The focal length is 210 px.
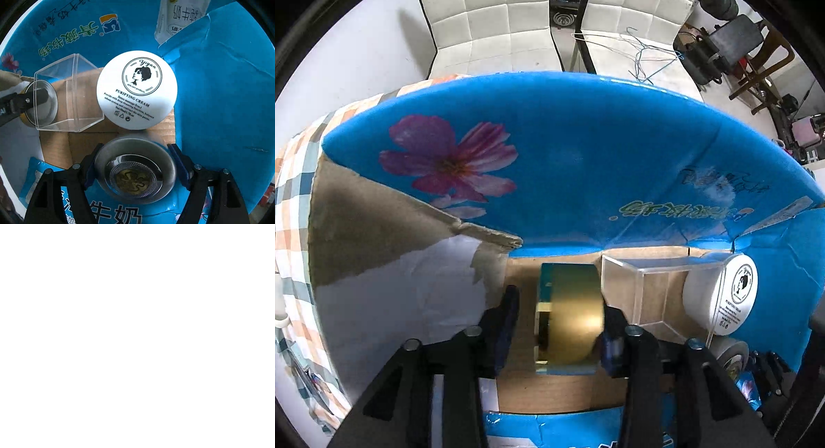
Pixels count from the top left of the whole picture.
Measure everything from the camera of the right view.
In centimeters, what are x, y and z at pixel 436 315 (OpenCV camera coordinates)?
(-6.4, 5.0, 10.0)

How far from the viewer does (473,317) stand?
12.2 centimetres

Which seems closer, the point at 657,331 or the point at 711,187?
the point at 711,187

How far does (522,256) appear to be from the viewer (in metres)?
0.141

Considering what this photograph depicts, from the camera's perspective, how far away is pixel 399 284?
0.077m

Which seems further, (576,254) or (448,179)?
(576,254)

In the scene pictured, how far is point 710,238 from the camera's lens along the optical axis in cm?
14.3

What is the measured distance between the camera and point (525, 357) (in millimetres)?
137

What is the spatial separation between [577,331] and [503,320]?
3.3cm

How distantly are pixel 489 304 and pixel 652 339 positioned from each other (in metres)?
0.105

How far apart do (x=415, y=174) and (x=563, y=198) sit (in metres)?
0.058

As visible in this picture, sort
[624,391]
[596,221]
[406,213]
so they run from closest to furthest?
[406,213] < [596,221] < [624,391]

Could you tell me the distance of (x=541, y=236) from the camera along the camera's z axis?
0.124m

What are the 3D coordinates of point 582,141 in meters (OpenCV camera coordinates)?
(0.009, -0.023, 0.056)

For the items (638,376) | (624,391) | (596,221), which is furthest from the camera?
(624,391)

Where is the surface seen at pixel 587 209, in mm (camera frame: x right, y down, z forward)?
(17, -6, 97)

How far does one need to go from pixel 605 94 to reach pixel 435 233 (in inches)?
3.68

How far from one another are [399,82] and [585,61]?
673mm

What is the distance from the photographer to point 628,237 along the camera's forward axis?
5.17 inches

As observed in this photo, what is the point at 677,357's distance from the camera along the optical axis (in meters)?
0.062

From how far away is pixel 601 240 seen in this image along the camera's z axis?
0.135m

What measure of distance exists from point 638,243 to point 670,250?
3.5 cm

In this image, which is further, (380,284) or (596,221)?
(596,221)
